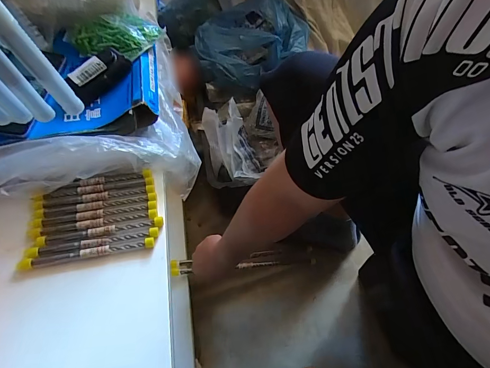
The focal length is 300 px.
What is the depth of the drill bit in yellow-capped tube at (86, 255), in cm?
39.7
